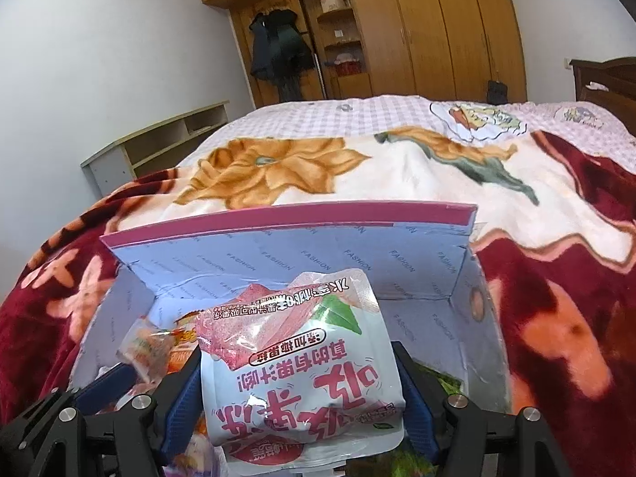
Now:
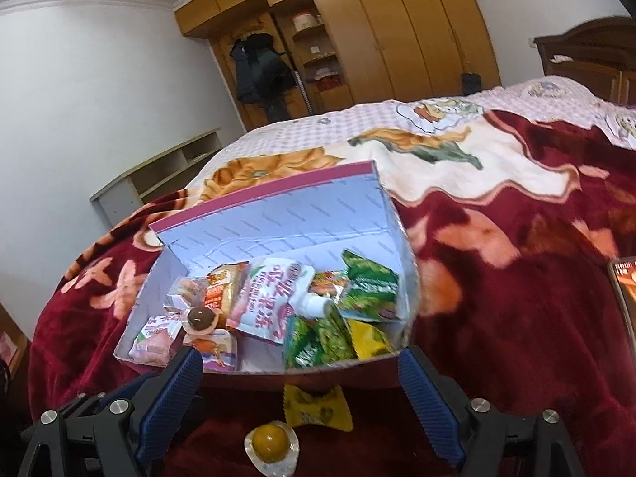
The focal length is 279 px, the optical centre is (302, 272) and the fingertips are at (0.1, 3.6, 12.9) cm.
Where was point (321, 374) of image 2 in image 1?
out of view
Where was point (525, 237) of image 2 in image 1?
[603, 331]
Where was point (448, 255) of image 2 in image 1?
[534, 367]
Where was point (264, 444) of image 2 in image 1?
out of view
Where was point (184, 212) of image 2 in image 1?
[147, 227]
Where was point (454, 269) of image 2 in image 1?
[537, 388]
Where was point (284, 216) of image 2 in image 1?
[296, 257]
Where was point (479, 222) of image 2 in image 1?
[567, 311]
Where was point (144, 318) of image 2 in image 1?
[93, 369]
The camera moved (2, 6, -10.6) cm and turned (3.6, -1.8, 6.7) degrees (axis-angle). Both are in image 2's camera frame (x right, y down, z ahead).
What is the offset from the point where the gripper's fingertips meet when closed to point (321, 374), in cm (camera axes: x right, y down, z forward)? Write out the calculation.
Match in image 1: out of view, so can't triangulate
Depth ~ 16.0 cm
Right of the camera ~ 1.2 cm
Down from the camera ~ 6.2 cm
From the fingertips = (right, down, depth) - fingertips = (1.2, 6.2, 16.0) - (0.1, 3.6, 12.9) = (1.1, 2.6, 3.1) cm
Between the fingers? no
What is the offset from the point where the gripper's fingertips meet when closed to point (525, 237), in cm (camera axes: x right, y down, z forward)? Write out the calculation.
Match in image 1: (603, 331)
Lens distortion: too large to triangulate
Depth ~ 20.9 cm
Right of the camera ~ 22.3 cm
Down from the camera ~ -3.5 cm
From the fingertips = (right, down, depth) - fingertips = (22.3, -3.5, 20.9) - (0.1, 3.6, 12.9) = (22.2, -7.1, 8.0) cm
Between the fingers? no
